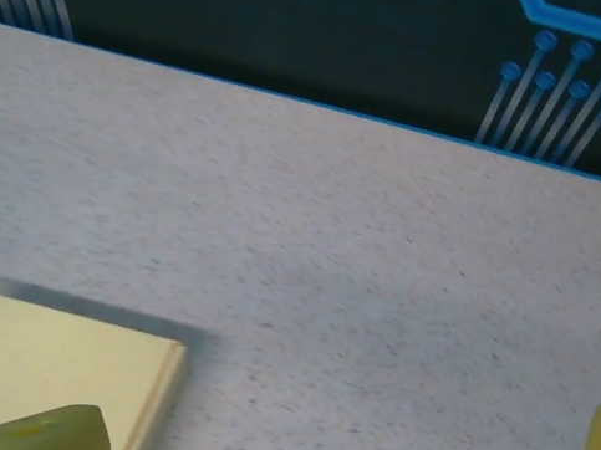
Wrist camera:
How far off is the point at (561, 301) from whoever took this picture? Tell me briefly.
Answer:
Relative to the camera, the point at (561, 301) sits at a depth of 0.420 m.
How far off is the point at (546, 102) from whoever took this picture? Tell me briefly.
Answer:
Relative to the camera, the point at (546, 102) sits at a depth of 0.510 m.
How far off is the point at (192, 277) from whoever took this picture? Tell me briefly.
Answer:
Relative to the camera, the point at (192, 277) sits at a depth of 0.403 m.
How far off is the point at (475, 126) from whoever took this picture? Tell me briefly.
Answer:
Relative to the camera, the point at (475, 126) sits at a depth of 0.554 m.
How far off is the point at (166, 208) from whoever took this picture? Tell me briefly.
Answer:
Relative to the camera, the point at (166, 208) sits at a depth of 0.447 m.
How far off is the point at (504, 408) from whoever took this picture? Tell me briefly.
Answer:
Relative to the camera, the point at (504, 408) sits at a depth of 0.352 m.
